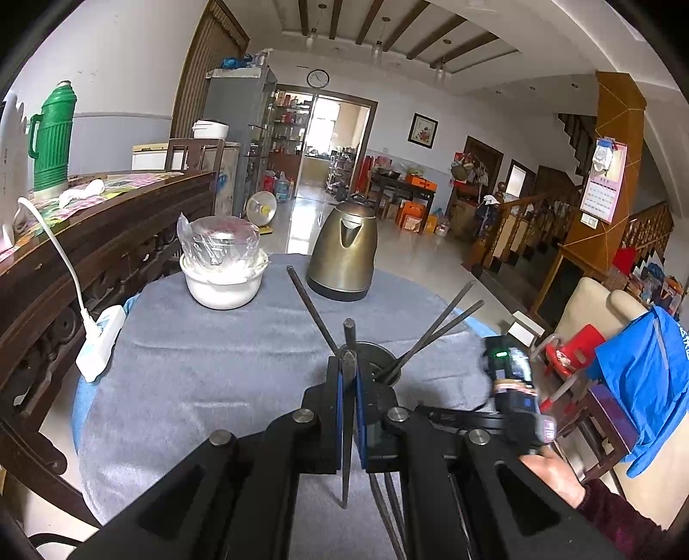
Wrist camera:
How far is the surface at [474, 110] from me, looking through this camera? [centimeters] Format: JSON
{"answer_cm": 362.9}
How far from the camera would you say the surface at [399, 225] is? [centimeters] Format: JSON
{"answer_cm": 447.5}
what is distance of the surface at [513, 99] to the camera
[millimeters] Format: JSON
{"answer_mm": 2895}
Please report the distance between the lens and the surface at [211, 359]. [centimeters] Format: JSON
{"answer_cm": 38.0}
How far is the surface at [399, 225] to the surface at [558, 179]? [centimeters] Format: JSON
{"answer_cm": 339.7}
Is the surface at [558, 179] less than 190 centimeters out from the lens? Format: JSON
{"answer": false}
